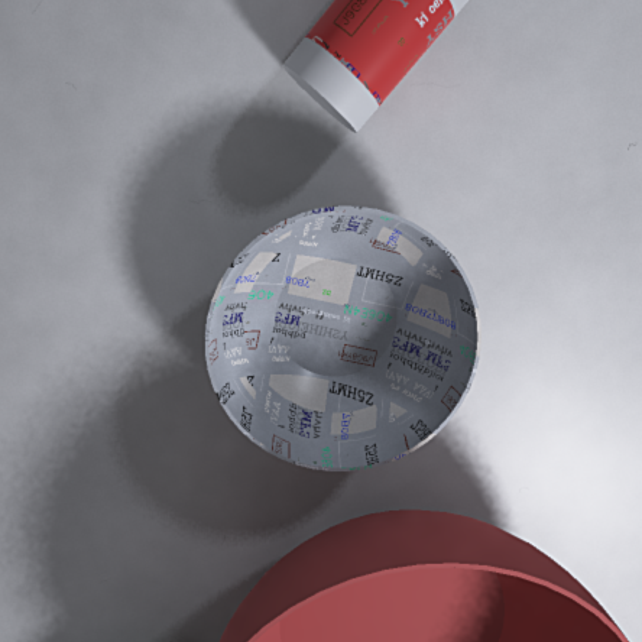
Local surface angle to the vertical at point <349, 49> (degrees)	80°
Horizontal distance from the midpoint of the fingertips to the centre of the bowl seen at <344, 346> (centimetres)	3 centimeters
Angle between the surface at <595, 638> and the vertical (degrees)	18°
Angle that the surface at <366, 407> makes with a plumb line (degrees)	42°
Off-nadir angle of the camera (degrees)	16°
